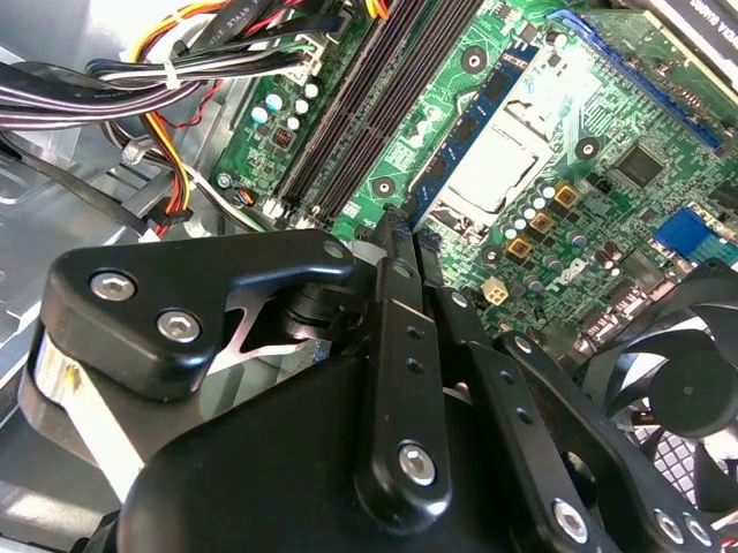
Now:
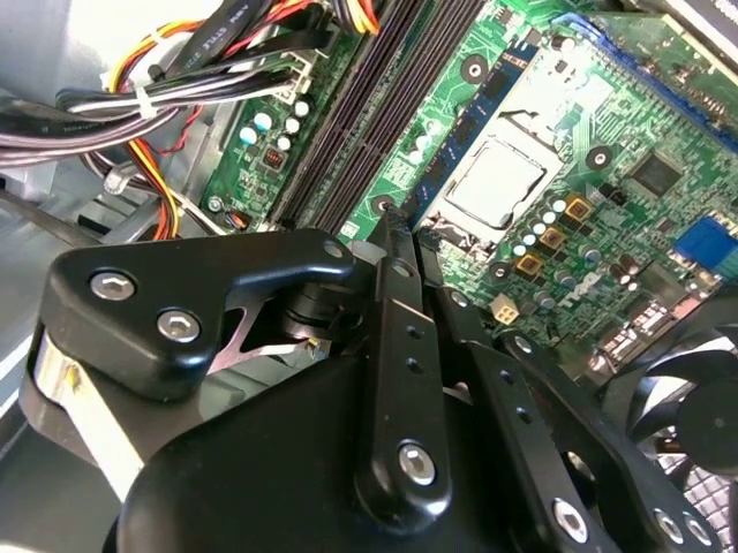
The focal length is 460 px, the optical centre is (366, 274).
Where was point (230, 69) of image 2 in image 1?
[249, 47]
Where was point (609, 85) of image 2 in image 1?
[598, 80]
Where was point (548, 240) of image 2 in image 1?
[537, 225]
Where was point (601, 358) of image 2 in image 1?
[584, 342]
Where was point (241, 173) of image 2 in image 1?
[250, 151]
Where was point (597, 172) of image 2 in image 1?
[585, 162]
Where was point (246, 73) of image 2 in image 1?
[263, 52]
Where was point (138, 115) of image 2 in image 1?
[164, 86]
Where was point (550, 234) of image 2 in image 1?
[540, 219]
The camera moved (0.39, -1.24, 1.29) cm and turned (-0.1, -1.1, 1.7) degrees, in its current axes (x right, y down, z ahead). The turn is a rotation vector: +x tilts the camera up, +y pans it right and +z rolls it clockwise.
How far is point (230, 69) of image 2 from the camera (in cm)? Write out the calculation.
Match in image 1: (249, 47)
Lens distortion: small
With the camera's turn undone = (249, 47) rotated by (0.1, 1.1, -1.7) degrees = (252, 51)
Disparity in x = 252 - 230 = 22 px
Pixels from centre = 252 - 366 = -114 px
Depth = (focal length * move right - pixels from centre * move ahead) / disparity = (460 * 0.39 - (-114) * 1.29) / 22 = (179.4 - (-147.06)) / 22 = 326.46 / 22 = 14.8 cm
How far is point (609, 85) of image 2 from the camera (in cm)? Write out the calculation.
Match in image 1: (598, 80)
Lens distortion: small
With the camera's turn undone = (598, 80) rotated by (0.1, 1.1, -1.7) degrees = (603, 70)
Disparity in y = 70 - 85 = -15 px
Pixels from centre = 70 - 274 = -204 px
Depth = (focal length * move down - pixels from centre * move ahead) / disparity = (460 * (-1.24) - (-204) * 1.29) / (-15) = (-570.4 - (-263.16)) / (-15) = -307.24 / (-15) = 20.5 cm
